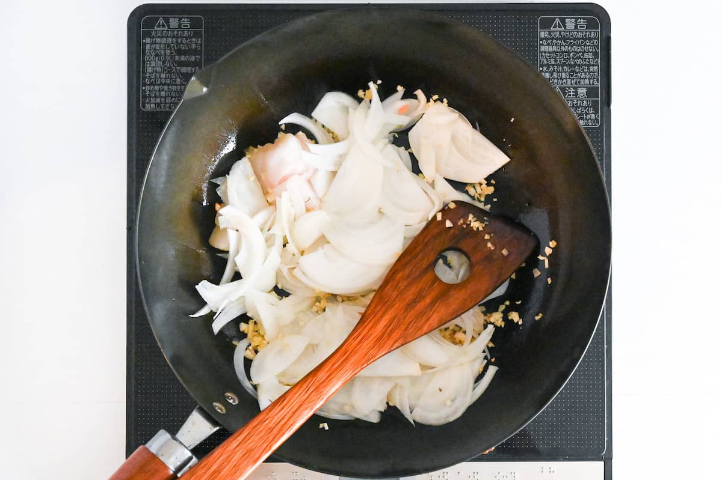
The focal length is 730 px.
Kindly provide the distance between the black wok at column 523, row 195 and the wooden spatula blade at column 434, row 294. Roughly 8.5 cm.
What's the range from the camera to point column 624, row 112? Roughly 47.1 cm.
How far is the sliced onion at column 452, row 147 away from point column 83, row 169? Roughly 23.8 cm.
Report the depth value at the sliced onion at column 452, row 147. Roughly 44.4 cm.
Measure the straight-line distance from point column 706, row 32 to point column 624, row 112. Roughly 7.6 cm.
what is distance of the wooden spatula blade at column 434, row 294 to the camera Roughly 42.5 cm.
what is distance of the black wok at column 523, row 195 to the camera Roughly 44.9 cm.
